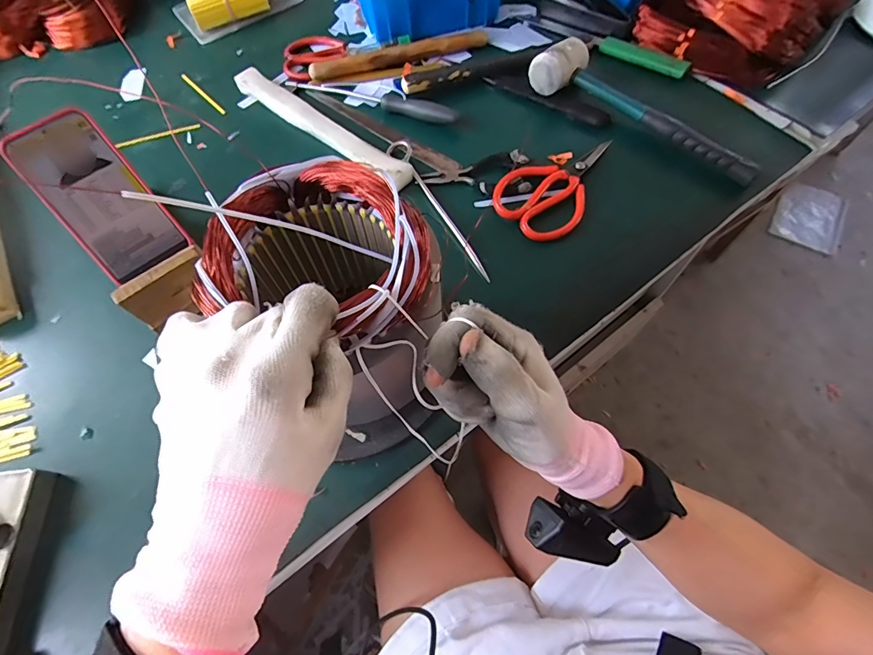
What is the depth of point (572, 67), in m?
0.48
